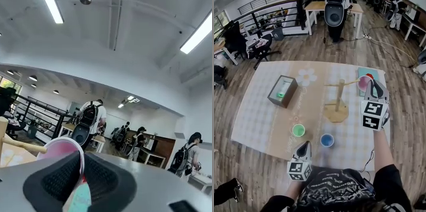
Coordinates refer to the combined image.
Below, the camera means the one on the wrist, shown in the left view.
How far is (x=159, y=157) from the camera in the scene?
9.622ft

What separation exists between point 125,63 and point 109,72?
0.624 m

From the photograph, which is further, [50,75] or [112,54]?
[50,75]

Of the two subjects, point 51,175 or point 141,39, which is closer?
point 51,175

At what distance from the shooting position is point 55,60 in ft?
9.104

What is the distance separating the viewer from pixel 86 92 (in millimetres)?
4887

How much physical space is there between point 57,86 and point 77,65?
8.145ft

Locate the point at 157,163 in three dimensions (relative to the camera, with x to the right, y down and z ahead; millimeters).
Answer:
(2140, 2217, 3155)

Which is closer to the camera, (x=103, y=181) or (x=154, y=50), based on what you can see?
(x=103, y=181)

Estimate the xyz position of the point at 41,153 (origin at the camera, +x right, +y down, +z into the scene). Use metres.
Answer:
(-0.087, 0.069, 0.098)

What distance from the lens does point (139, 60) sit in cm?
295.1

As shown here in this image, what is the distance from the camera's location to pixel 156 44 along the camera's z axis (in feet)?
7.727

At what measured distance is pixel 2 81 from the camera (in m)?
2.999

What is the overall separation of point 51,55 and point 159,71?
13.001 ft

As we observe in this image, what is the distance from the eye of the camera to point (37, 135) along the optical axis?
2.088 metres

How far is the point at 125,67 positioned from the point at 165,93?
1.548 meters

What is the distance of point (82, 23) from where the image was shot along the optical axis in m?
2.194
